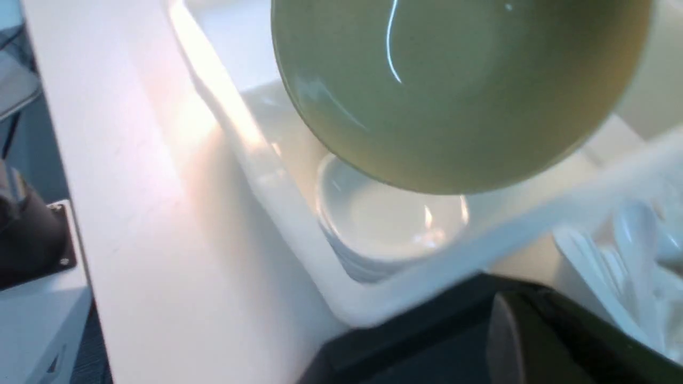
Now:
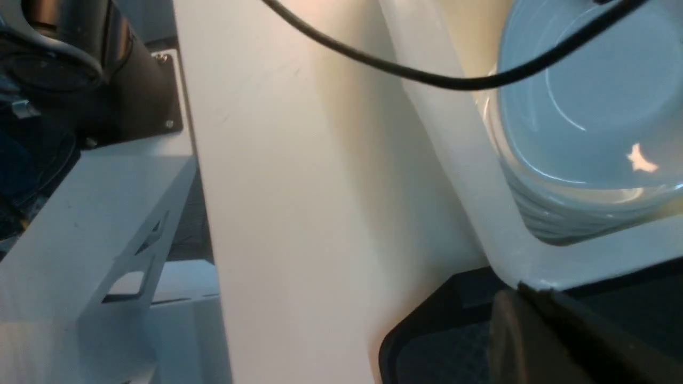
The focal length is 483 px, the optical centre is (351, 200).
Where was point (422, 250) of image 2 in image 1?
[297, 328]
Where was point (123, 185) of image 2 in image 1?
[21, 323]
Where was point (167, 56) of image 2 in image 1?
[61, 206]
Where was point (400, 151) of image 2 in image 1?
[270, 252]
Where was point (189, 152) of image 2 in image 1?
[84, 283]
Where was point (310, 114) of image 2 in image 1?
[192, 235]
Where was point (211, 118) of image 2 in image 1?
[102, 251]
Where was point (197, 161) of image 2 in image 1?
[91, 291]
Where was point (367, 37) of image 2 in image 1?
[234, 170]
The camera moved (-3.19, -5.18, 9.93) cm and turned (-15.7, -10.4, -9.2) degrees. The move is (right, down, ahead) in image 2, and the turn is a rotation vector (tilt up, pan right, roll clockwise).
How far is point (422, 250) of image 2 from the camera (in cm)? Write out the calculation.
In image 1: (297, 328)
Lens distortion: small
Without the rotation = (297, 328) rotated by (15.7, 10.4, 9.2) degrees = (377, 190)
Shift in y = 190 - 250 = -60 px
Pixels from centre = 190 - 200 = -10 px
Depth = (focal length * move down - pixels from centre * move ahead) / shift = (483 * (-5.18) - (-10) * 9.93) / (-60) = (-2501.94 - (-99.3)) / (-60) = -2402.64 / (-60) = 40.0 cm
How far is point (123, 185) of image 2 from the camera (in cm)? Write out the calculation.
In image 1: (21, 323)
Lens distortion: small
Without the rotation = (21, 323) rotated by (15.7, 10.4, 9.2) degrees = (137, 142)
Shift in y = 142 - 185 = -43 px
Pixels from centre = 142 - 200 = -58 px
Depth = (focal length * move down - pixels from centre * move ahead) / shift = (483 * (-5.18) - (-58) * 9.93) / (-43) = (-2501.94 - (-575.94)) / (-43) = -1926 / (-43) = 44.8 cm
